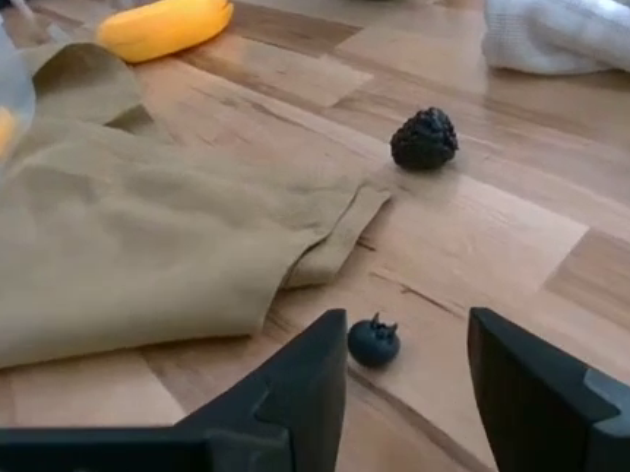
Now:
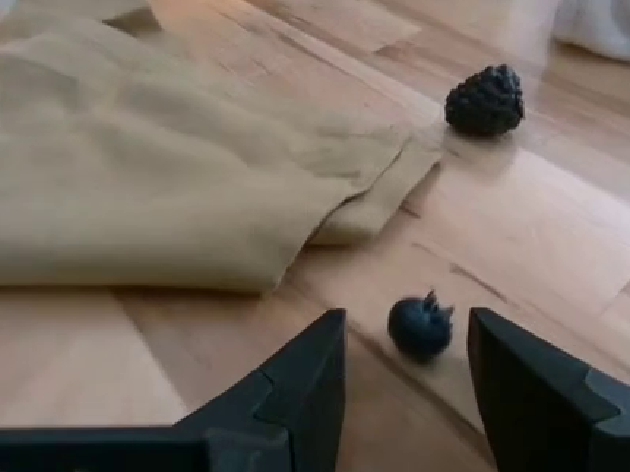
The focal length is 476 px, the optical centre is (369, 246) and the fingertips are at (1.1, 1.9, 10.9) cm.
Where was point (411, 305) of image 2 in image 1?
[362, 326]
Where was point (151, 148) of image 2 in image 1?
[153, 227]
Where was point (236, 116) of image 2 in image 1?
[220, 187]
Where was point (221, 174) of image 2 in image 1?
[212, 240]
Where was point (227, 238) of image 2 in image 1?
[219, 294]
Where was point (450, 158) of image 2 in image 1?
[400, 193]
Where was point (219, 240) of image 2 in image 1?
[213, 296]
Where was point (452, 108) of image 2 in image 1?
[395, 151]
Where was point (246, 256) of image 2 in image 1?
[234, 306]
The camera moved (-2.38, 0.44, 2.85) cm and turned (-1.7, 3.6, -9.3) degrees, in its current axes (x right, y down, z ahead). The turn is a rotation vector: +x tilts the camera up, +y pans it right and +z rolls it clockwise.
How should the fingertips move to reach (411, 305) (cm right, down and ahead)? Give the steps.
In image 1: (362, 326)
Lens distortion: small
Corrected for the turn = (362, 326) rotated by (1.7, -3.6, 9.3) degrees = (321, 307)
Shift in x = 321 - 411 = -90 px
Pixels from centre = 321 - 369 = -48 px
Depth = (focal length * move right - pixels from centre * move ahead) / shift = (476 * (-2.38) - (-48) * 2.85) / (-90) = (-1132.88 - (-136.8)) / (-90) = -996.08 / (-90) = 11.1 cm
Right of the camera = (x - centre x) * depth / focal length = (411 - 369) * 11.1 / 476 = 1.0 cm
Down from the camera = (y - centre y) * depth / focal length = (305 - 246) * 11.1 / 476 = 1.4 cm
Offset = (right, down, depth) - fingertips = (1.0, 1.4, 11.1) - (1.1, 1.9, 10.9) = (-0.1, -0.5, 0.2) cm
If I closed now, would that point be between the fingertips? yes
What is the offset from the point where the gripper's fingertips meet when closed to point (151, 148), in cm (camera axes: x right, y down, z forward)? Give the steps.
In image 1: (153, 227)
Lens distortion: small
Corrected for the turn = (153, 227) rotated by (1.7, -3.6, 9.3) degrees = (123, 174)
Shift in x = 123 - 151 = -28 px
Pixels from centre = 123 - 369 = -246 px
Depth = (focal length * move right - pixels from centre * move ahead) / shift = (476 * (-2.38) - (-246) * 2.85) / (-28) = (-1132.88 - (-701.1)) / (-28) = -431.78 / (-28) = 15.4 cm
Right of the camera = (x - centre x) * depth / focal length = (151 - 369) * 15.4 / 476 = -7.1 cm
Down from the camera = (y - centre y) * depth / focal length = (148 - 246) * 15.4 / 476 = -3.2 cm
Offset = (right, down, depth) - fingertips = (-7.1, -3.2, 15.4) - (1.1, 1.9, 10.9) = (-8.2, -5.1, 4.5) cm
If I closed now, would that point be between the fingertips? no
